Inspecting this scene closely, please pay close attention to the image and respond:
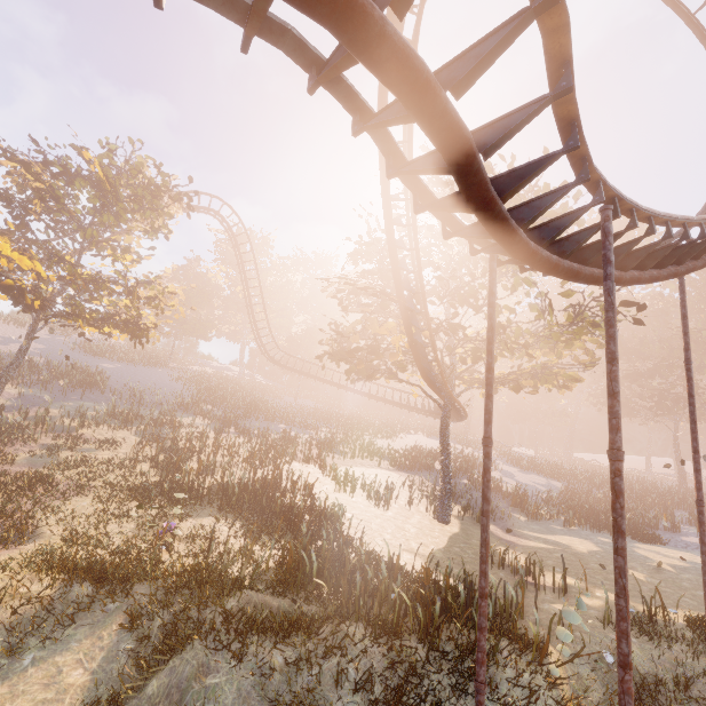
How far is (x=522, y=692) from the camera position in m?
7.41

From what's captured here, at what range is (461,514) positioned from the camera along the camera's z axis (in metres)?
21.1

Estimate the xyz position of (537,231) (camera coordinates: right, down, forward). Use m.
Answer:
(3.15, -2.07, 6.26)

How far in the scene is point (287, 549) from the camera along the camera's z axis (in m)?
13.3

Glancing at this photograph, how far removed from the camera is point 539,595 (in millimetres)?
12429

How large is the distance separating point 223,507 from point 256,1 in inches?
642

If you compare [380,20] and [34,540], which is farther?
[34,540]

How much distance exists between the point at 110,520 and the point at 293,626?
8.36 m

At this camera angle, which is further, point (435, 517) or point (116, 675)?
point (435, 517)

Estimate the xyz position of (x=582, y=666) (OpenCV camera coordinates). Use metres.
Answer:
(5.51, 7.52, 8.79)

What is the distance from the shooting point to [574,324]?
17.6 metres

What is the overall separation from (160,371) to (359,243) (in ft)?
116

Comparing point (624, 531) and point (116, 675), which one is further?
point (116, 675)

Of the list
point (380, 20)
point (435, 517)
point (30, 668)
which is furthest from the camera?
point (435, 517)

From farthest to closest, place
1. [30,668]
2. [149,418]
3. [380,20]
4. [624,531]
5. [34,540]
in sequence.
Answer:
[149,418] > [34,540] > [30,668] > [624,531] > [380,20]

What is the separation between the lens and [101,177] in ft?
59.2

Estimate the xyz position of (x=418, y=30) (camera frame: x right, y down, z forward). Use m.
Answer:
(1.97, -9.74, 11.06)

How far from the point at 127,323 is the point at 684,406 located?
56.2 metres

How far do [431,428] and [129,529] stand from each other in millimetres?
49428

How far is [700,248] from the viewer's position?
9004 mm

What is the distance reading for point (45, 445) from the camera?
58.3 ft

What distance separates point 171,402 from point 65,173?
1703 centimetres

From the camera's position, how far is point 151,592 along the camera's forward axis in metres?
8.70
